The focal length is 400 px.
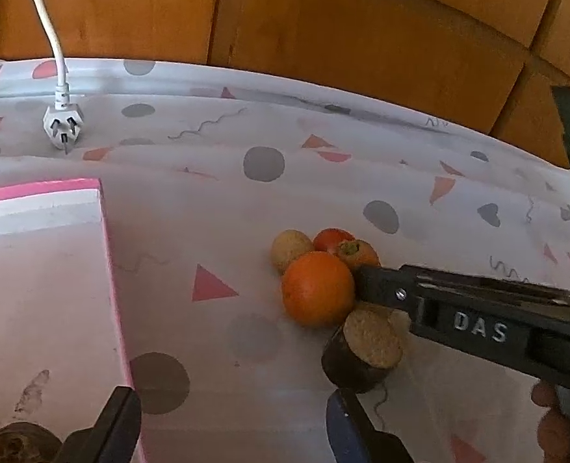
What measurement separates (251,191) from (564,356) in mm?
222

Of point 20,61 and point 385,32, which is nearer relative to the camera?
point 20,61

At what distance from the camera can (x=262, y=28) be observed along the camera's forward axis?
37.9 cm

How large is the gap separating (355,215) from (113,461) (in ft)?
0.809

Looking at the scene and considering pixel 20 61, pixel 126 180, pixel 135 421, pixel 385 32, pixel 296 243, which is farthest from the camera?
pixel 385 32

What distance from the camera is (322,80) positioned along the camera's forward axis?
0.428 meters

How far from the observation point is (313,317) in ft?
0.615

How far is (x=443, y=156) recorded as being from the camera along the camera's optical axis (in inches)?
16.81

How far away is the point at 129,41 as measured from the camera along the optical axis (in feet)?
1.170

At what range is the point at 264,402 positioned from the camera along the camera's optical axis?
0.548 ft

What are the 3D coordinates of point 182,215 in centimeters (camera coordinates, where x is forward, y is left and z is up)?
(24.0, 6.3, 1.0)

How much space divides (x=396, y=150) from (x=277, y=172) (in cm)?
16.4

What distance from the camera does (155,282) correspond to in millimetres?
198

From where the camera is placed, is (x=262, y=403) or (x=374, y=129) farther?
(x=374, y=129)

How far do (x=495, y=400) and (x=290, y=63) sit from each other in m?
0.368

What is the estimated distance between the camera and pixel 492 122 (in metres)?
0.490

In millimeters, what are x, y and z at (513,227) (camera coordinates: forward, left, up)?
(365, -236, 12)

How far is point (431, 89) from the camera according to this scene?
1.475 feet

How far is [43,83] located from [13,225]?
0.676 feet

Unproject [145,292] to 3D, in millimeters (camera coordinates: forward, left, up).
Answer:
(192, 70, -30)

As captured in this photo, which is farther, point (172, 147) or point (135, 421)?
point (172, 147)

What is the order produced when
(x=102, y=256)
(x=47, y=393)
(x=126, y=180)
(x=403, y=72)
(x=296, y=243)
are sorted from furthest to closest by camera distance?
1. (x=403, y=72)
2. (x=126, y=180)
3. (x=296, y=243)
4. (x=102, y=256)
5. (x=47, y=393)

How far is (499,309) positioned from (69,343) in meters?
0.172
